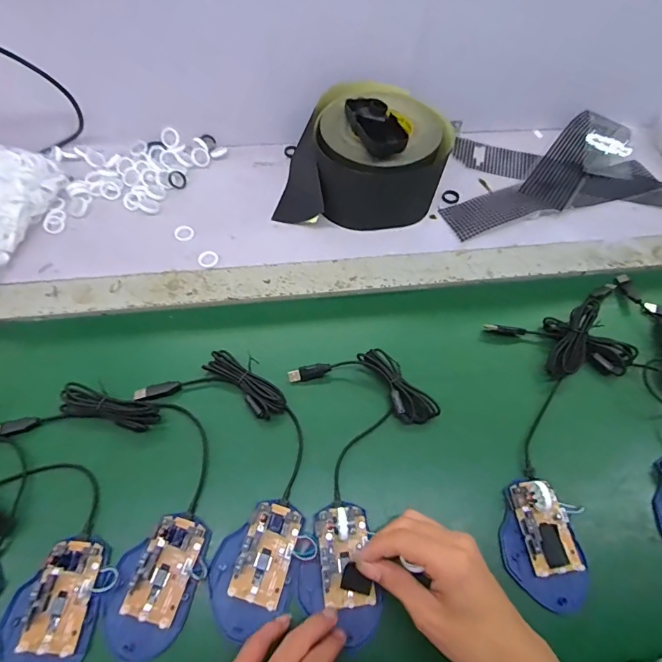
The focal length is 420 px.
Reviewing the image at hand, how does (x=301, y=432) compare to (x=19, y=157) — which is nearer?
(x=301, y=432)

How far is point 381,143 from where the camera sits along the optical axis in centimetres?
48.6

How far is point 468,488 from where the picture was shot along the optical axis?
42.0 centimetres

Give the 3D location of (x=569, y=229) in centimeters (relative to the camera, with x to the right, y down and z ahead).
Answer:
(34.3, -14.5, 60.6)

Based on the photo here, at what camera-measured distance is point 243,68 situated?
621mm

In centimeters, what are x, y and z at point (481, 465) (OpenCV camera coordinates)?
(15.3, 13.6, 42.9)

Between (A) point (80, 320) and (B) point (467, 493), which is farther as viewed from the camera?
(A) point (80, 320)

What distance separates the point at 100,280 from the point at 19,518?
27.2 cm

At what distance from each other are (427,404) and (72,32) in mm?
591

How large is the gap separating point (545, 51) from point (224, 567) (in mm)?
794

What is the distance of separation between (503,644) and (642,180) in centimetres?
69.7

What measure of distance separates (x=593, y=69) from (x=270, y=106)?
1.666ft

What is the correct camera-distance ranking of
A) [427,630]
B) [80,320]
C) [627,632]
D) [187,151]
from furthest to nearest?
[187,151]
[80,320]
[627,632]
[427,630]

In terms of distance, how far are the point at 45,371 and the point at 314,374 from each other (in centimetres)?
30.6

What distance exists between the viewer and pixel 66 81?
1.737 feet

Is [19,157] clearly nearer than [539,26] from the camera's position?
Yes

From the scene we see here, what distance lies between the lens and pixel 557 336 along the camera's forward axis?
501mm

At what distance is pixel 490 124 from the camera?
70.4cm

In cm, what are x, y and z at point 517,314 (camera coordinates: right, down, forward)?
(23.3, -2.1, 52.8)

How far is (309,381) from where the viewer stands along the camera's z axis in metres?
0.466

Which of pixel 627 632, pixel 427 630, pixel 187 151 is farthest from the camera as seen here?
pixel 187 151

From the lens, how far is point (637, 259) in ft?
1.916

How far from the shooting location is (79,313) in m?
0.499
